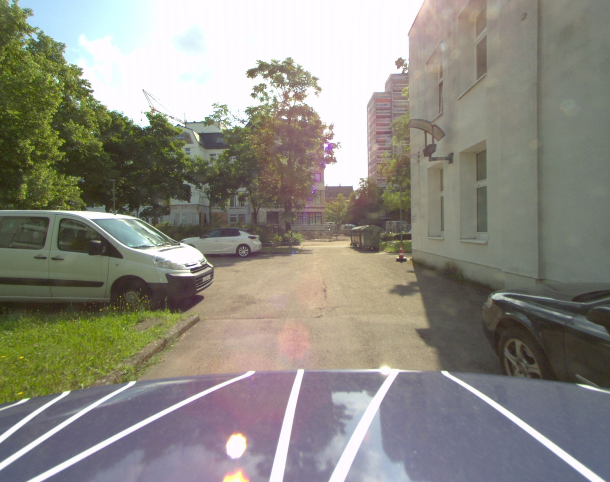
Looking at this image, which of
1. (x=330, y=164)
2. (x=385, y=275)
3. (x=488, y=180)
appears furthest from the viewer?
(x=330, y=164)

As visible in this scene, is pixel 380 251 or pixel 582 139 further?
pixel 380 251

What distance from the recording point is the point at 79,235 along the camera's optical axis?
15.5 feet

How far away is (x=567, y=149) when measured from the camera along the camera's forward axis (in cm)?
410

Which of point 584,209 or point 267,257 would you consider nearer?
point 584,209

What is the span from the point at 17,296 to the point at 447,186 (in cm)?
979

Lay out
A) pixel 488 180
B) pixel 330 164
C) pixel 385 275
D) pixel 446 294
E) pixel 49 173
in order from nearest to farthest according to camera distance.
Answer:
pixel 488 180 < pixel 446 294 < pixel 385 275 < pixel 49 173 < pixel 330 164

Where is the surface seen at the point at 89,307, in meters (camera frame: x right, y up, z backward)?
(-3.61, -1.11, -4.70)

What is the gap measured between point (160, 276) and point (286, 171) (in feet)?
51.7

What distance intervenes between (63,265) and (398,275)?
28.0 feet

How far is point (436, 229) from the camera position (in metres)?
8.84

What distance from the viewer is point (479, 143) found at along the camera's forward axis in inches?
253

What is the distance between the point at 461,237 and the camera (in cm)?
807

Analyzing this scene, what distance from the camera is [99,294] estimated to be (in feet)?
15.3

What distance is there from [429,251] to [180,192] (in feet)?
57.2

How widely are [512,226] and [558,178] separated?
193 cm

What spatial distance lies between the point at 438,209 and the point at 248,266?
7.14 metres

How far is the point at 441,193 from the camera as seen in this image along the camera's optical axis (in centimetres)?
843

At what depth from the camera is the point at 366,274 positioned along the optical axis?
9.59 meters

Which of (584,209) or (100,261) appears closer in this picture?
(584,209)

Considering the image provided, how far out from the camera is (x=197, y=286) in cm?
534

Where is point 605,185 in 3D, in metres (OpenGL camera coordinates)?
(3.85, 0.72, -3.63)

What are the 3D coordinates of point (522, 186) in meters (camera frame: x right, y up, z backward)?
(4.43, 1.11, -5.74)
